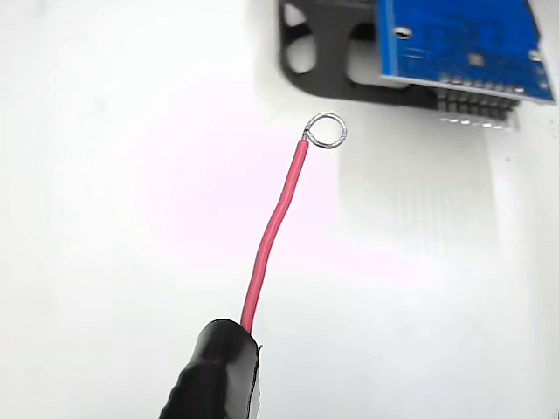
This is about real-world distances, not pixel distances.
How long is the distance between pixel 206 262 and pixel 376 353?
0.319 ft

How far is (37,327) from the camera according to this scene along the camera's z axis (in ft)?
0.926

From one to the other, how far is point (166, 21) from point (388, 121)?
175 millimetres

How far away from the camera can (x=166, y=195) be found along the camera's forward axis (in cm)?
32.5

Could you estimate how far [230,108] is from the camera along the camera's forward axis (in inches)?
14.07

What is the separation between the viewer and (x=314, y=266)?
30.4cm

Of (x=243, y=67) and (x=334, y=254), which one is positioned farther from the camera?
(x=243, y=67)

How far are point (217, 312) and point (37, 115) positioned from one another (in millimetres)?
184

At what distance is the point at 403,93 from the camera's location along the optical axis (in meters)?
0.355

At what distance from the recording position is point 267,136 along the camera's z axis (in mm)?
347

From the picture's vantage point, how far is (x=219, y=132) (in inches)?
13.70

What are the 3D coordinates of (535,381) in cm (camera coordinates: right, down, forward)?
(12.1, 8.6, 27.0)

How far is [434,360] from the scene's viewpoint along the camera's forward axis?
27.8cm

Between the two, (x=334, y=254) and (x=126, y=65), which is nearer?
(x=334, y=254)

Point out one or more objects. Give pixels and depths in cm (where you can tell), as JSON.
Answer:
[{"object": "red wire", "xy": [272, 229]}, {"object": "black taped holder", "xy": [215, 373]}, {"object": "blue circuit board", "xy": [463, 39], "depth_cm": 28.3}, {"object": "ring terminal", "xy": [327, 133]}]

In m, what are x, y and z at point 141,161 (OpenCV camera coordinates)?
(-0.089, -0.029, 0.337)

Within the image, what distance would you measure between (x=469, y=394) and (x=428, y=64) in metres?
0.160

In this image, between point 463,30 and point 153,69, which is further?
point 153,69
